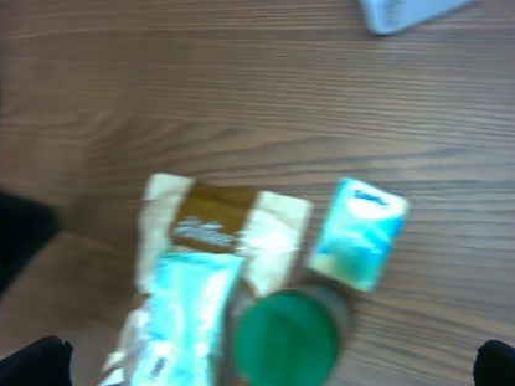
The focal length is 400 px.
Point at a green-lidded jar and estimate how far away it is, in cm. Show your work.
Position in the image: (291, 336)
Endpoints: (239, 321), (338, 356)
Size in pixels = √((338 - 239)² + (356 - 321)²) = 105 px
Physical size ≈ 6.5 cm
Distance = focal length × physical size / size in pixels = 400 × 6.5 / 105 = 24.8 cm
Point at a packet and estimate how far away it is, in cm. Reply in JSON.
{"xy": [221, 232], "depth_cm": 32.7}
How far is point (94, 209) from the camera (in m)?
0.402
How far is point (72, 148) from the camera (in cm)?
41.6
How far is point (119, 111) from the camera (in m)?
0.402
